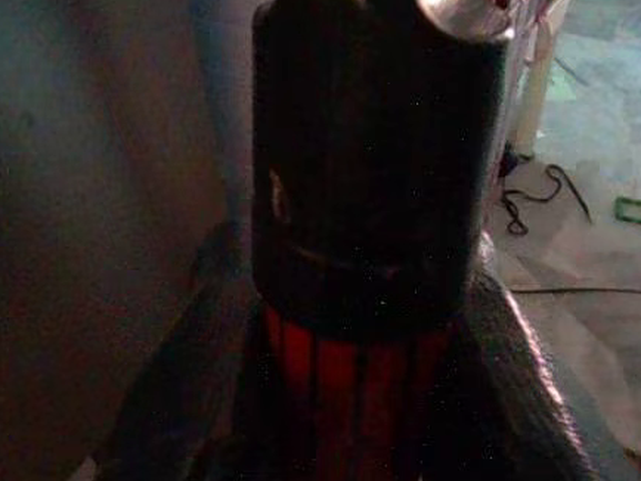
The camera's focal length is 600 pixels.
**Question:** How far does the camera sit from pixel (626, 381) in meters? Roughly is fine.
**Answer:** I'd estimate 0.92 m.

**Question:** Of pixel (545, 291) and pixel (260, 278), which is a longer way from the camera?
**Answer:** I think pixel (545, 291).

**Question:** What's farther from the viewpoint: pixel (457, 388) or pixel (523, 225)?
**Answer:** Pixel (523, 225), I'd say.

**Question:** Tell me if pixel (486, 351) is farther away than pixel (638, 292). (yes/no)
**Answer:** No.

